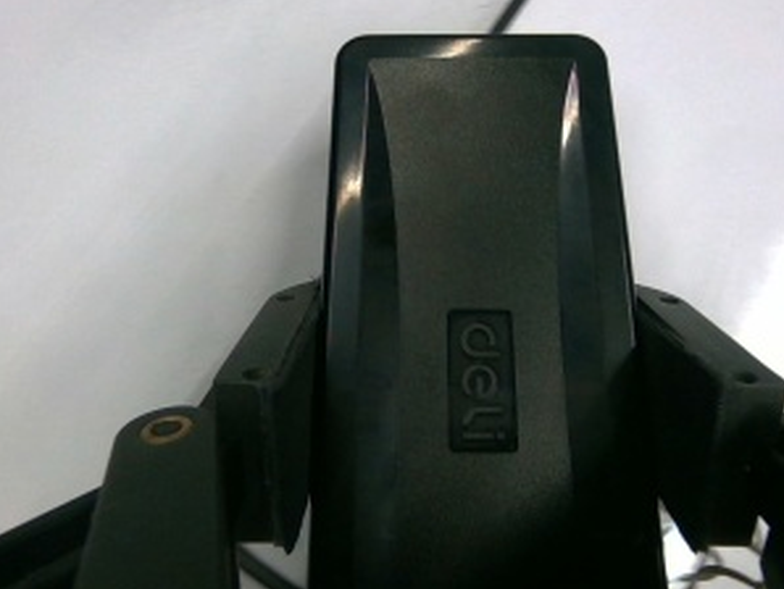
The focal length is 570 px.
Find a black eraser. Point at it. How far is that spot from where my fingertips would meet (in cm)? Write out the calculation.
Where the fingertips would meet: at (469, 327), depth ≈ 11.4 cm
Black eraser: at (474, 316), depth ≈ 8.0 cm
Ahead = object depth - fingertip depth = 8.0 - 11.4 = -3.4 cm
Right of the fingertips ≈ -0.2 cm
Down from the fingertips ≈ -0.4 cm
Straight-line distance = √(ahead² + right² + down²) = √((-3.4)² + (-0.2)² + (-0.4)²) = 3.4 cm
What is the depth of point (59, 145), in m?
0.138
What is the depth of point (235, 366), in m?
0.069
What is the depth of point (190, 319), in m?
0.125
